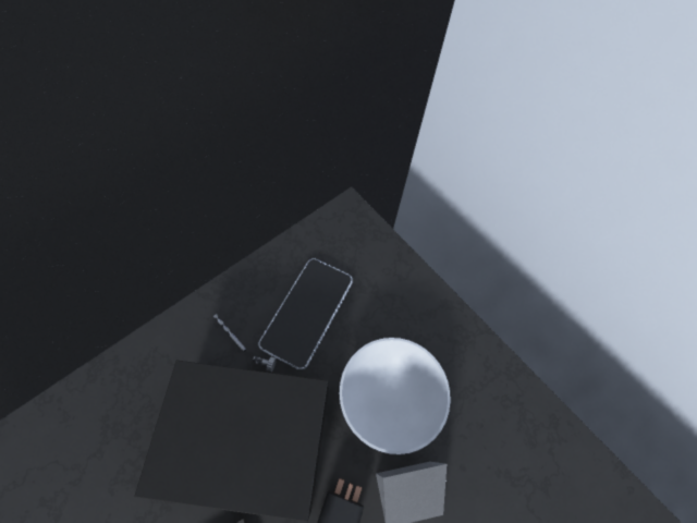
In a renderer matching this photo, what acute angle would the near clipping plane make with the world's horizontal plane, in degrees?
25
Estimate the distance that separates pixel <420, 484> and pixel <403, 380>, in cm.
12.9
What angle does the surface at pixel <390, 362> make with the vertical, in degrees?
53
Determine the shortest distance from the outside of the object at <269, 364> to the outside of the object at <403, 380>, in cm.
9.5
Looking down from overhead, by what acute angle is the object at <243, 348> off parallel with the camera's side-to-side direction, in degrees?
46
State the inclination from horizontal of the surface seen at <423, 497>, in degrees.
55
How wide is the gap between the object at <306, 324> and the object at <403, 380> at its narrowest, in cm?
5.8
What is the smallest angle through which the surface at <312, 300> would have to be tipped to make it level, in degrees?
0
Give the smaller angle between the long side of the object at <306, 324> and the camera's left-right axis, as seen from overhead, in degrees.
63
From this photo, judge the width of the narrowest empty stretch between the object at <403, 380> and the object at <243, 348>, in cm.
14.2
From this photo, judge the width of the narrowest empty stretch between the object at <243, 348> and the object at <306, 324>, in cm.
1.8
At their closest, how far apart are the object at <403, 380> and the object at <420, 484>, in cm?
1.6
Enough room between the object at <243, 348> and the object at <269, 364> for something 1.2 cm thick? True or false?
true
